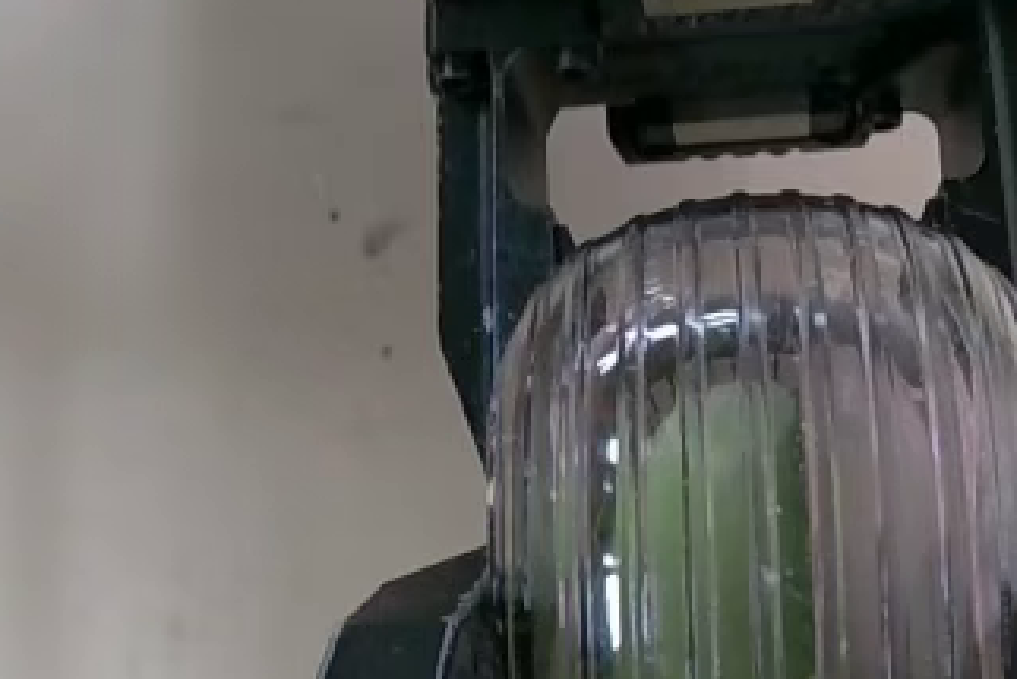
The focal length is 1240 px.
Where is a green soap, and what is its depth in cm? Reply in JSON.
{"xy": [715, 579], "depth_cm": 8.1}
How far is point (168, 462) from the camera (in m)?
0.21
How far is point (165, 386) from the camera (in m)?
0.21
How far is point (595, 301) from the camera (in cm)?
9.3
